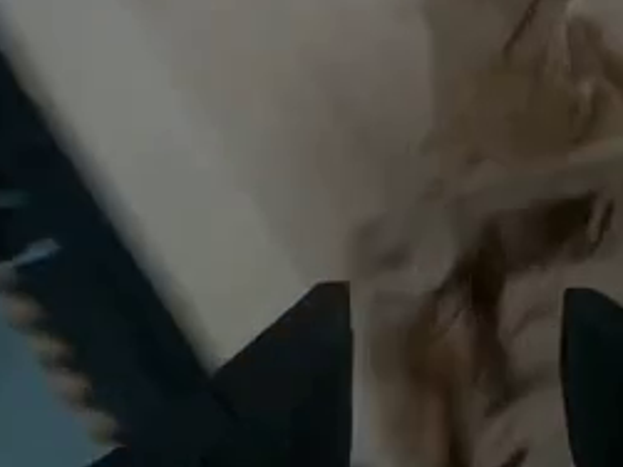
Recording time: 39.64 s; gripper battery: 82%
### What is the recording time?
The recording time is 39.64 s.

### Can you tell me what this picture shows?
It is a dim, blurry close-up of a pale beige surface beside a brownish, crumpled-looking area, with dark gripper fingers at the bottom.

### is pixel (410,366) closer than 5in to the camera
No

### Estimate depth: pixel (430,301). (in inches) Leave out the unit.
7.3

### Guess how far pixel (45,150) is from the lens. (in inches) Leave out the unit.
7.8

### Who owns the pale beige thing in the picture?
Can't tell from the photo.

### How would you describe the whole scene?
The view is dark and out of focus, with a smooth pale surface running diagonally and a brownish, uneven, wrinkled-looking area on the right. The left side is mostly very dark, with a bluish-grey patch and a row of tan bumps near the lower corner. Two dark gripper fingers reach in from the bottom.

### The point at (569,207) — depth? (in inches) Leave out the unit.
6.7

